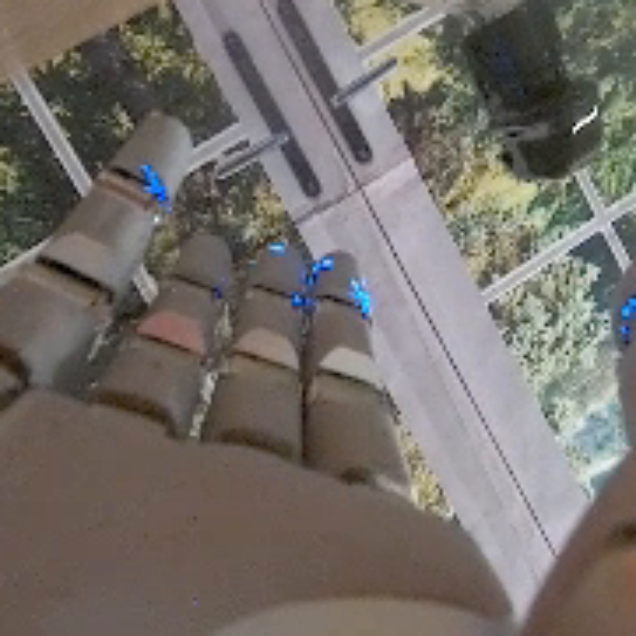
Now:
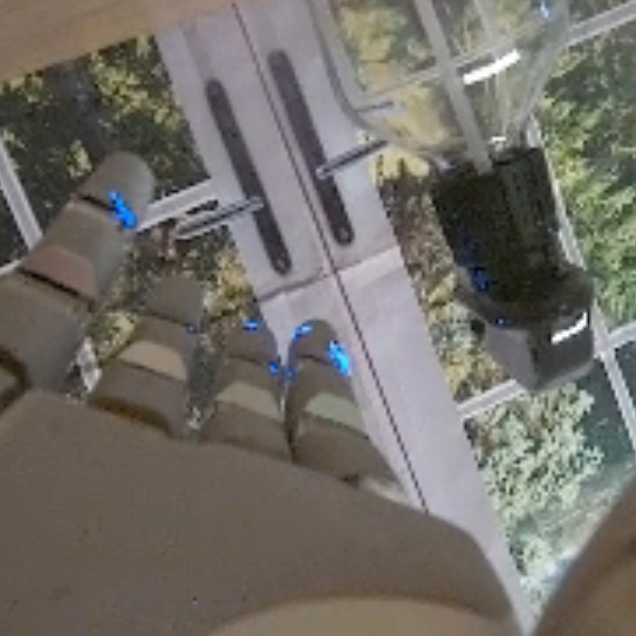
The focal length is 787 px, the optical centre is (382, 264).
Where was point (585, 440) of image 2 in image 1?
[596, 307]
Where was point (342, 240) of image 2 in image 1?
[362, 159]
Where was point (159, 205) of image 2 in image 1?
[197, 151]
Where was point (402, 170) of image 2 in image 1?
[406, 89]
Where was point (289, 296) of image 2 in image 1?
[322, 215]
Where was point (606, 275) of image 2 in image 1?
[597, 156]
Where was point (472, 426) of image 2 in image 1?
[496, 308]
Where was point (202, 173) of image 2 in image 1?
[230, 118]
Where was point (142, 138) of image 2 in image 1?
[175, 93]
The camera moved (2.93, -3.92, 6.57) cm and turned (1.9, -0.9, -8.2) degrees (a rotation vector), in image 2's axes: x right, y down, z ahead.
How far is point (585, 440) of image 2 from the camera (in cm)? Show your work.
In image 1: (596, 307)
Lens distortion: small, but non-square pixels can throw off triangulation
Estimated depth: about 56.3 cm
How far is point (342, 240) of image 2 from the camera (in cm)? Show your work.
In image 1: (362, 159)
Lens distortion: small, but non-square pixels can throw off triangulation
Estimated depth: about 52.5 cm
